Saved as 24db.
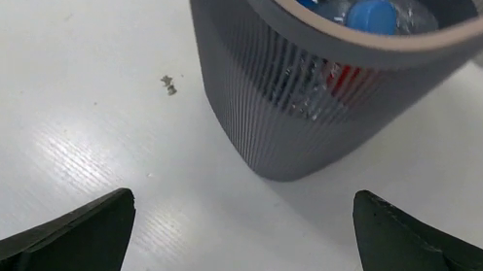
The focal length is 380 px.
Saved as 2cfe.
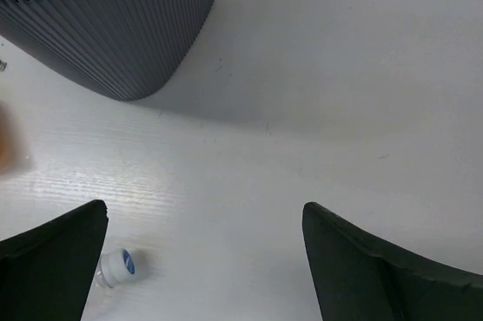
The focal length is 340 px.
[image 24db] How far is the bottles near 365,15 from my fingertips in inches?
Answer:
6.9 inches
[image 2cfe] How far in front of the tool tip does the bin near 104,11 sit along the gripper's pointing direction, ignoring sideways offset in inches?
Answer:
5.2 inches
